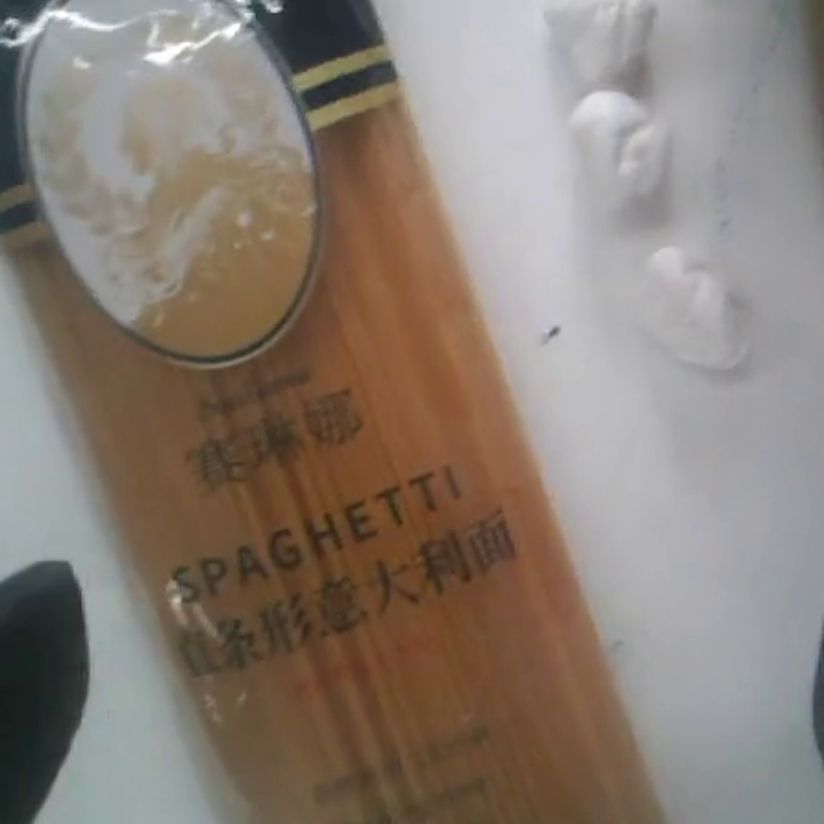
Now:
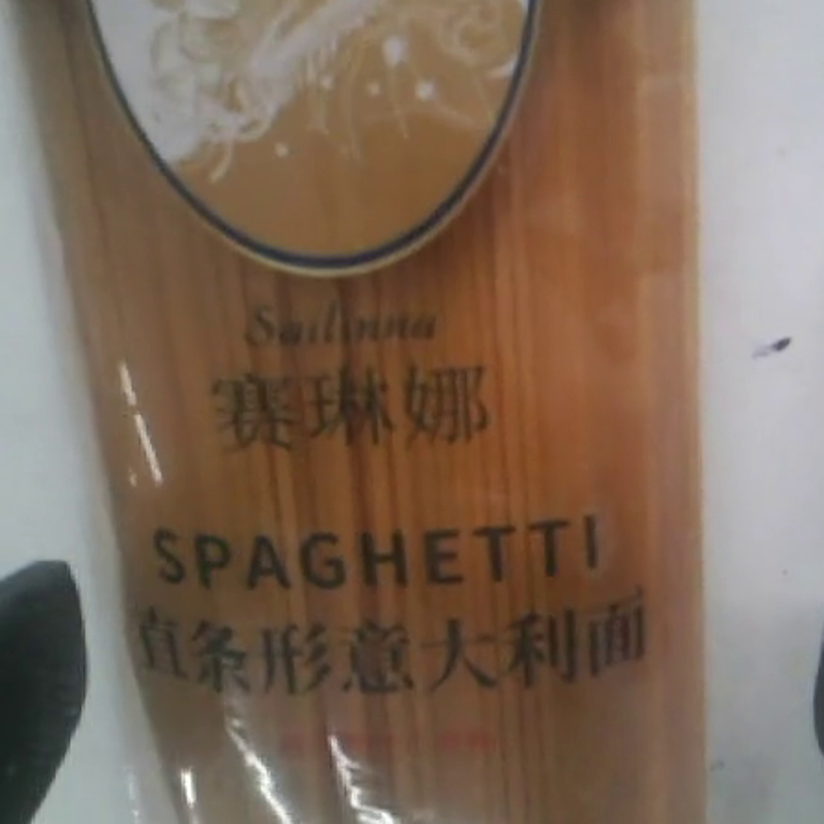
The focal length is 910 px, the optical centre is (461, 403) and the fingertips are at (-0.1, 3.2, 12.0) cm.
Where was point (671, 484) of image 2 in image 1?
[496, 430]
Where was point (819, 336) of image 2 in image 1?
[574, 318]
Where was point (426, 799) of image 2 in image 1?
[399, 697]
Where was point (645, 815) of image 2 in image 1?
[553, 661]
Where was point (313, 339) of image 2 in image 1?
[241, 405]
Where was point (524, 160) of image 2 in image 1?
[339, 258]
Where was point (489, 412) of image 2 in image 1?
[361, 416]
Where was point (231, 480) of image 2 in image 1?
[212, 515]
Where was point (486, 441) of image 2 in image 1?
[364, 435]
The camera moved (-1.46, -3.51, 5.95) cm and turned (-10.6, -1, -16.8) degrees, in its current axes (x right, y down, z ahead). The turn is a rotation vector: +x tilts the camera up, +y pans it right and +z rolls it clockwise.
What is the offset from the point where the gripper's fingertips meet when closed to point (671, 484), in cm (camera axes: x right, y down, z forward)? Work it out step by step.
Same point in image 1: (496, 430)
Lens distortion: small
With the camera's turn undone = (496, 430) rotated by (10.6, 1, 16.8) degrees = (528, 274)
Parallax in y = 274 - 484 = -210 px
Pixels from centre = 274 - 403 = -129 px
Depth = (focal length · move down - pixels from centre · move ahead) / parallax = (910 · (-3.51) - (-129) · 5.95) / (-210) = (-3194.1 - (-767.55)) / (-210) = -2426.55 / (-210) = 11.6 cm
Right of the camera = (x - centre x) · depth / focal length = (671 - 461) · 11.6 / 910 = 2.7 cm
Down from the camera = (y - centre y) · depth / focal length = (484 - 403) · 11.6 / 910 = 1.0 cm
Offset = (right, down, depth) - fingertips = (2.7, 1.0, 11.6) - (-0.1, 3.2, 12.0) = (2.8, -2.2, -0.4) cm
Between the fingers? no
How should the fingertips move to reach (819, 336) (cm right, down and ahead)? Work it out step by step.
Same point in image 1: (574, 318)
Lens distortion: small
With the camera's turn undone = (574, 318) rotated by (10.6, 1, 16.8) degrees = (639, 186)
Parallax in x = 639 - 819 = -180 px
Pixels from centre = 639 - 461 = 178 px
Depth = (focal length · move right - pixels from centre · move ahead) / parallax = (910 · (-1.46) - 178 · 5.95) / (-180) = (-1328.6 - 1059.1) / (-180) = -2387.7 / (-180) = 13.3 cm
Right of the camera = (x - centre x) · depth / focal length = (819 - 461) · 13.3 / 910 = 5.2 cm
Down from the camera = (y - centre y) · depth / focal length = (336 - 403) · 13.3 / 910 = -1.0 cm
Offset = (right, down, depth) - fingertips = (5.2, -1.0, 13.3) - (-0.1, 3.2, 12.0) = (5.3, -4.2, 1.3) cm
Between the fingers? no
